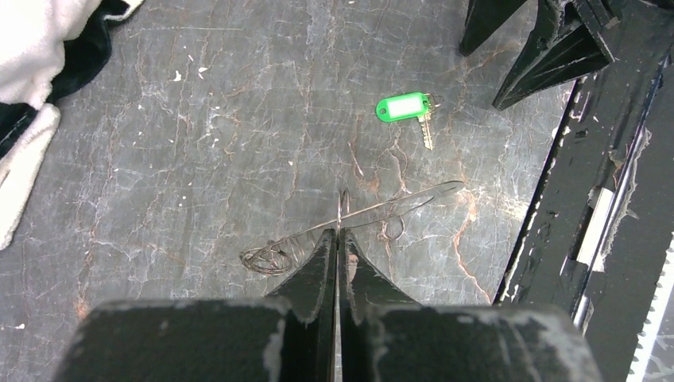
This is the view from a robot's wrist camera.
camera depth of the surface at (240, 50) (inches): 13.0
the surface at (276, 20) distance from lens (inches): 13.1
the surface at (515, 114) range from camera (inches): 12.3
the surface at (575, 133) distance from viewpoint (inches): 12.1
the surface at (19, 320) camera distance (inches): 12.1
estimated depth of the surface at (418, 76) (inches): 12.6
